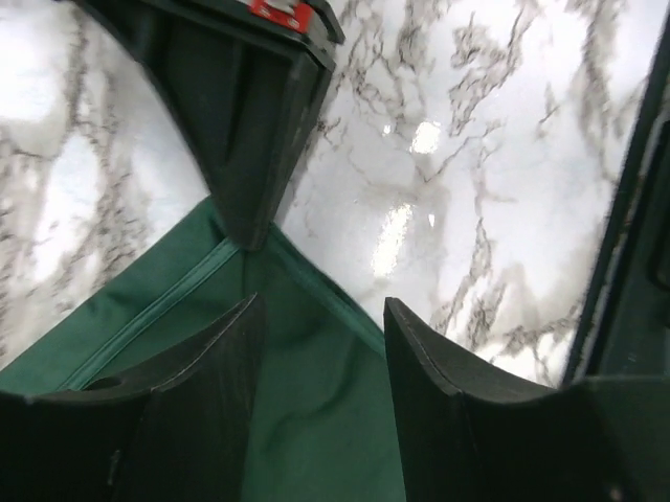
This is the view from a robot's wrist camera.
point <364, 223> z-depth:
0.227 m
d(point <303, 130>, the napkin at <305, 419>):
0.145 m
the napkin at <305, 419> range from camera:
0.214 m
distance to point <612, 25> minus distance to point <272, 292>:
0.048 m
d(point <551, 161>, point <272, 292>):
0.186 m
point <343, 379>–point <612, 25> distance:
0.280 m
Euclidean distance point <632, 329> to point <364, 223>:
0.186 m
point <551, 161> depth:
0.250 m
